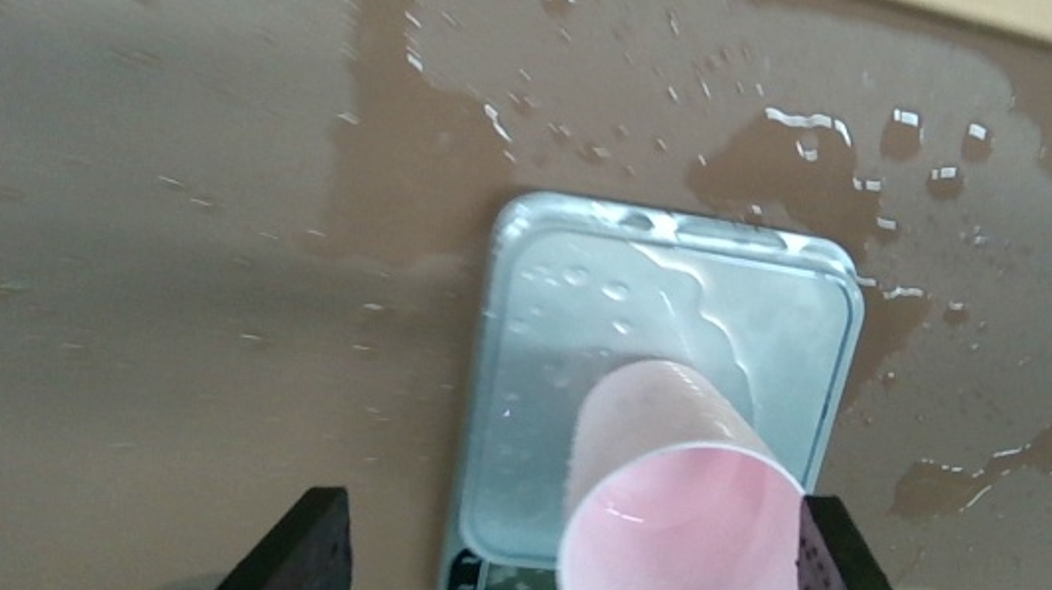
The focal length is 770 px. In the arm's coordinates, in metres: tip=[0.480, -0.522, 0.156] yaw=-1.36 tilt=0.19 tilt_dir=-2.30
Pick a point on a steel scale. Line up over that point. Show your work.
Steel scale: at (561, 338)
Where the gripper would land: (557, 335)
Error right in the picture: about 0.002 m
Error up in the picture: about -0.001 m
Picture right, in the arm's axes = (cos(yaw), sin(yaw)) = (cos(-1.36), sin(-1.36)) = (0.209, -0.978)
Picture up, in the arm's axes = (-sin(yaw), cos(yaw)) = (0.978, 0.209)
Move = error right * picture right + error up * picture up = 0.002 * (0.209, -0.978) + (-0.001) * (0.978, 0.209) = (-0.001, -0.002) m
Goal = tip + move = (0.480, -0.522) + (-0.001, -0.002) = (0.479, -0.524) m
Distance to move = sqrt((-0.001)^2 + (-0.002)^2) = 0.002 m
Lined up before the move (within 0.02 m)? 0.002 < 0.02, so yes
